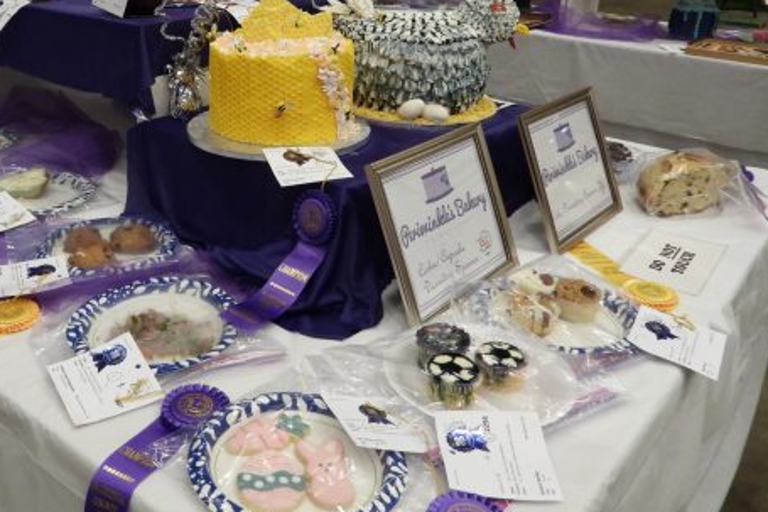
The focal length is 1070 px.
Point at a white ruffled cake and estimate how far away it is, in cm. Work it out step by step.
Pixel: (424, 51)
Endpoints: (356, 63), (510, 36)
Size in the image = √((510 - 356)² + (63 - 36)²) = 156 px
Real size ≈ 21.6 cm
Depth = focal length · real size / size in the image = 1070 · 21.6 / 156 = 148.2 cm
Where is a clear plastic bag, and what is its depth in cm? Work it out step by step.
Pixel: (490, 384)
Endpoints: (308, 360), (618, 387)
Size in the image = √((618 - 308)² + (387 - 360)²) = 311 px
Real size ≈ 33.2 cm
Depth = focal length · real size / size in the image = 1070 · 33.2 / 311 = 114.2 cm
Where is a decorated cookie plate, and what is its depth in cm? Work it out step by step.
Pixel: (291, 470)
Endpoints: (189, 448), (400, 494)
Size in the image = √((400 - 189)² + (494 - 448)²) = 216 px
Real size ≈ 20.5 cm
Depth = focal length · real size / size in the image = 1070 · 20.5 / 216 = 101.6 cm
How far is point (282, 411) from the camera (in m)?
1.089
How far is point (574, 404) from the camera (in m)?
1.097
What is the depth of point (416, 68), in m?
1.463
